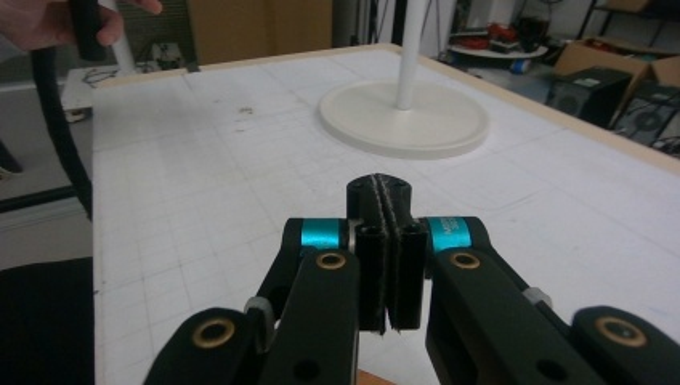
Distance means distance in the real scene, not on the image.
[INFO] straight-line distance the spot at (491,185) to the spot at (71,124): 2.130 m
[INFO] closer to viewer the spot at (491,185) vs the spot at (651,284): the spot at (651,284)
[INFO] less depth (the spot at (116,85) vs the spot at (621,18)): the spot at (116,85)
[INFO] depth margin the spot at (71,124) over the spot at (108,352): 1.588 m
